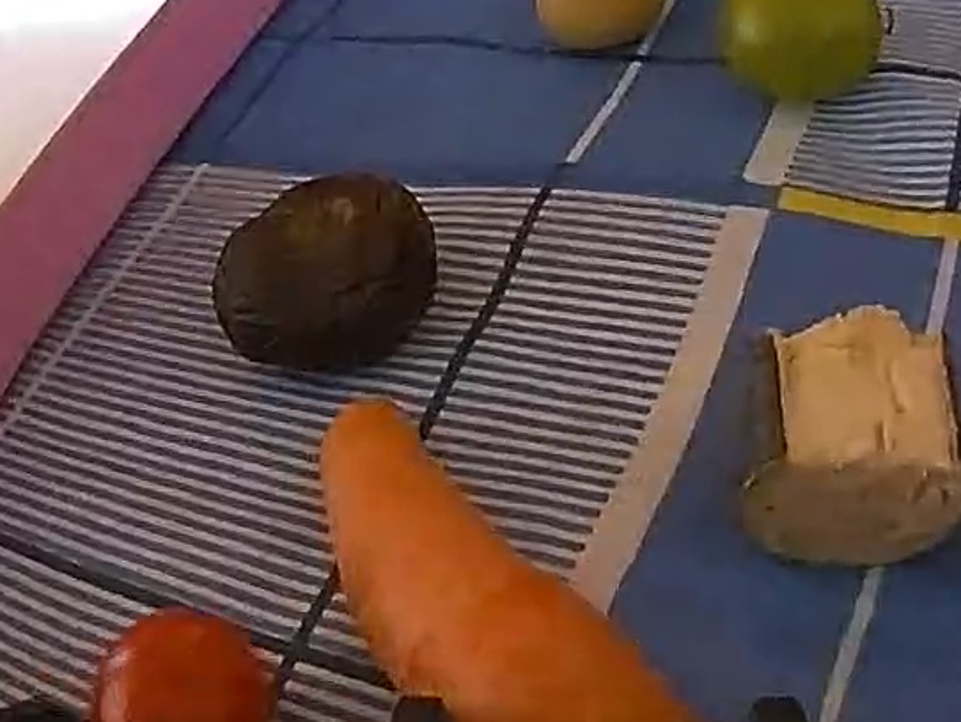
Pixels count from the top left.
(1) Seen from the camera, does reaching the dark round fruit at (323,272) from its left put the hand between the pale cut chunk and the dark round fruit at (323,272)?
Solution: no
(2) Suppose a radar at the camera lens pinged once. Would the echo off the carrot arrive before the echo off the dark round fruit at (323,272)?
Solution: yes
(3) In a nearest-first ordering of the carrot and the dark round fruit at (323,272) by distance from the camera, would placing the dark round fruit at (323,272) second be wrong or correct?
Solution: correct
(4) To move the pale cut chunk closer to the middle of the picture, which way would it have to go, left or right?
Solution: left
(5) Passing an item from the spot of the dark round fruit at (323,272) to the spot of the carrot, which image direction does it move: left or right?
Solution: right
